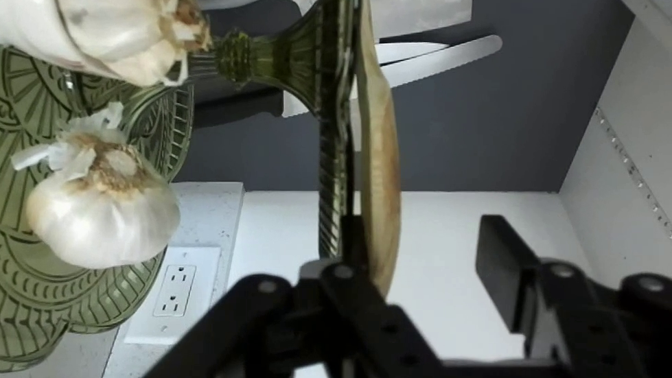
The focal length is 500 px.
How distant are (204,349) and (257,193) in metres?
0.596

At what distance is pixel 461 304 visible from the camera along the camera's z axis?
1.889 ft

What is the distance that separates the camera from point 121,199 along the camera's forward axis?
185mm

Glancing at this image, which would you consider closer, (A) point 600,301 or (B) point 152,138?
(A) point 600,301

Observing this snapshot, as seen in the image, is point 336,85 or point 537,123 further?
point 537,123

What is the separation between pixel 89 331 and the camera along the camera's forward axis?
0.746 feet

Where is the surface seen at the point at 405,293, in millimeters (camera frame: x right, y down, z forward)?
(80, 122, 587)

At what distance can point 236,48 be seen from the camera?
0.791ft

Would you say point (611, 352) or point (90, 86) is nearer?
point (611, 352)

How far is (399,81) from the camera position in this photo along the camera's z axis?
55.4cm

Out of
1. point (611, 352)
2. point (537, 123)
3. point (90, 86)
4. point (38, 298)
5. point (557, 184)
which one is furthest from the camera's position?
point (557, 184)

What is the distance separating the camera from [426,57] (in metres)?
0.532

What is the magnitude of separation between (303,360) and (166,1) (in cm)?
10.8

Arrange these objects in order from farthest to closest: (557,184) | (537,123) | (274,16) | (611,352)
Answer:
(557,184) → (537,123) → (274,16) → (611,352)

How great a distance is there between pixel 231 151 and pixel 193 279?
0.171m

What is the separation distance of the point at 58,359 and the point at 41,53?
1.119 feet

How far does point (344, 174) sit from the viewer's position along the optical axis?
16.6 cm

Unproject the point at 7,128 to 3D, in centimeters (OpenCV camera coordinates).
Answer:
(-11.6, -2.1, 17.6)

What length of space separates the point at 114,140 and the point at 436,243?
1.625ft

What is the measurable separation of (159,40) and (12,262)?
98mm

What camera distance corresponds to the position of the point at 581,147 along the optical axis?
24.63 inches

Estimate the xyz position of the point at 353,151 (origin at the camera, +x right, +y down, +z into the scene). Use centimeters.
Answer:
(0.6, -1.2, 16.8)

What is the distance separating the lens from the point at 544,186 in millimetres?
683
